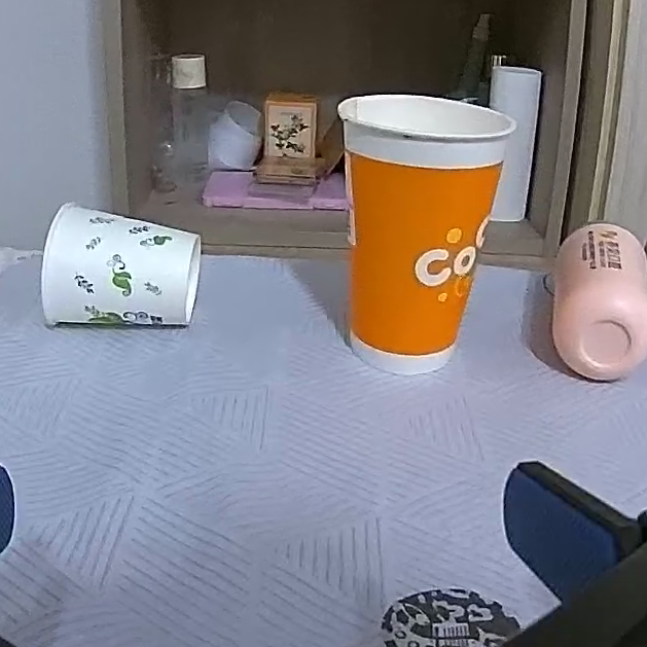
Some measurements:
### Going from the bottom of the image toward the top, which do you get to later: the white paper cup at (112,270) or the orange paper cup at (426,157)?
the orange paper cup

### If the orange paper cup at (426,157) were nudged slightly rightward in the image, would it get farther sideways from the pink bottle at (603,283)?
no

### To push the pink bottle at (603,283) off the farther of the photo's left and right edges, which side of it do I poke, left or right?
right

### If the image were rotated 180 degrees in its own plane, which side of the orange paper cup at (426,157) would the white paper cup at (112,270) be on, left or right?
right

